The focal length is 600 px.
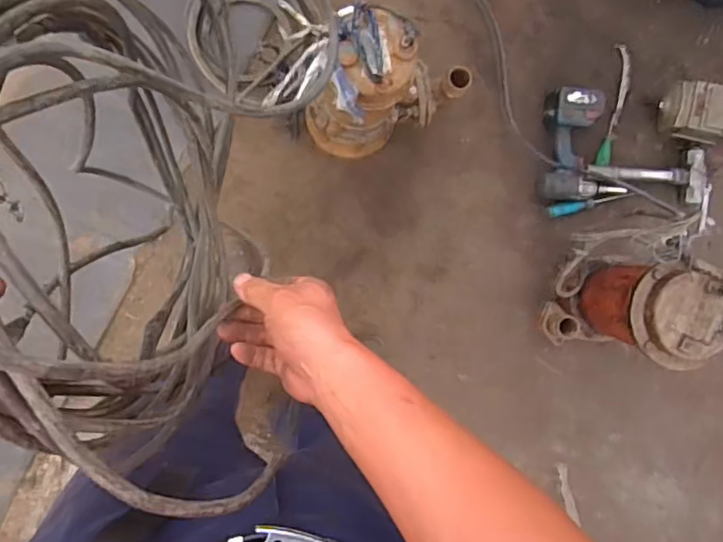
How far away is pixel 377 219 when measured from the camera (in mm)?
1357

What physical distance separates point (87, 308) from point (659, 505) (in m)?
1.335

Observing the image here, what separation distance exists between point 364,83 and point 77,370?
0.638m

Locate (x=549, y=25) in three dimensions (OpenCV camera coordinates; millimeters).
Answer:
(419, -547, 1281)

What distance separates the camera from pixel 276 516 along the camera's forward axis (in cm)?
48.4

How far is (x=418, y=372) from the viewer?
1.281 m

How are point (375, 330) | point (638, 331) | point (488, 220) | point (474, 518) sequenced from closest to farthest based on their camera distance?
point (474, 518) → point (638, 331) → point (375, 330) → point (488, 220)

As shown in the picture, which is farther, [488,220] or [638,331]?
[488,220]

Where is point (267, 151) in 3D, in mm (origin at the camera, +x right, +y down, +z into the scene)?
(-193, -250, 1245)

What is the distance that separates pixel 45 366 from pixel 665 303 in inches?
36.61

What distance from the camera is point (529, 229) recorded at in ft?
4.311

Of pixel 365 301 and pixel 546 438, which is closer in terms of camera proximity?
pixel 365 301

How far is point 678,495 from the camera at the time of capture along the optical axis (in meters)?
1.368

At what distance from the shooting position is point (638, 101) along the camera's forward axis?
4.386 feet

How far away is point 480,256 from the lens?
134.1 cm

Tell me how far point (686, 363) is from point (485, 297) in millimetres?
463

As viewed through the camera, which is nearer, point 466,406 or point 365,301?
point 365,301

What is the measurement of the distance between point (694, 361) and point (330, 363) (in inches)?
31.67

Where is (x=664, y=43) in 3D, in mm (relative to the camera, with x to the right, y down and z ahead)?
(709, -533, 1330)

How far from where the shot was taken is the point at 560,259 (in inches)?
52.83

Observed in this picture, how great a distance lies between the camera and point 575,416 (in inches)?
53.97

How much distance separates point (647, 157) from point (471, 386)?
2.231 ft

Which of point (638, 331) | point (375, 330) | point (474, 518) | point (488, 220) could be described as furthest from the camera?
point (488, 220)
